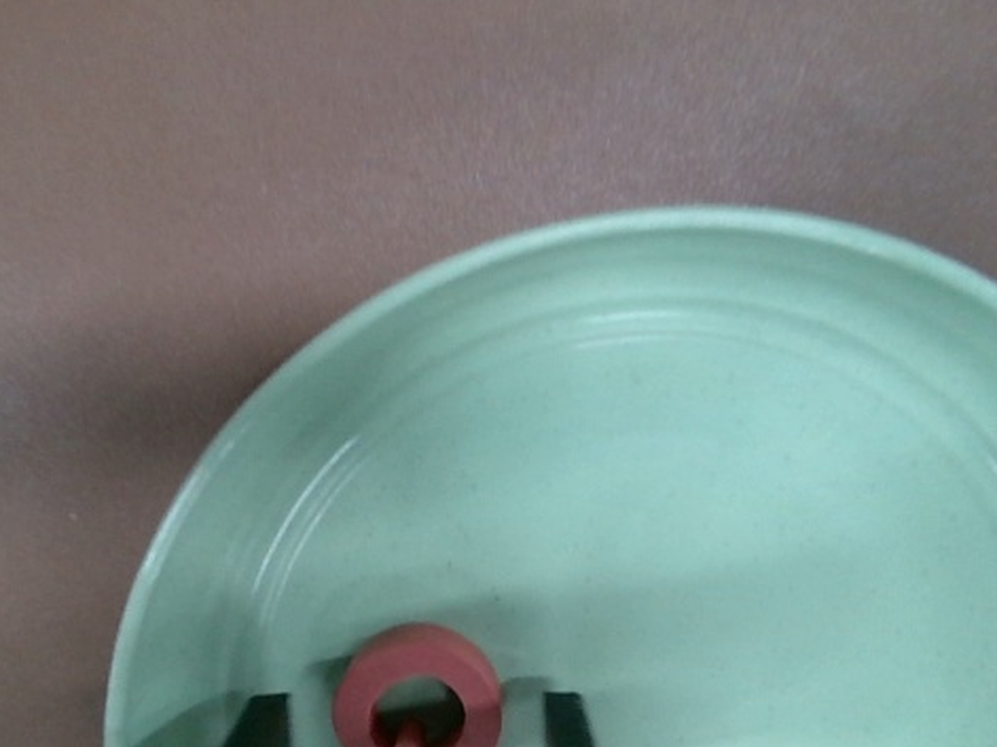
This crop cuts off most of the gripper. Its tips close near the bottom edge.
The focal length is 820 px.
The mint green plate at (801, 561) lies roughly 8.3 centimeters from the fingertips.
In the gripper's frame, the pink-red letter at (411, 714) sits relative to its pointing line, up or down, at 0.3 centimeters up.
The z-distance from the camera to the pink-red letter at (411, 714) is 16.5 centimeters.
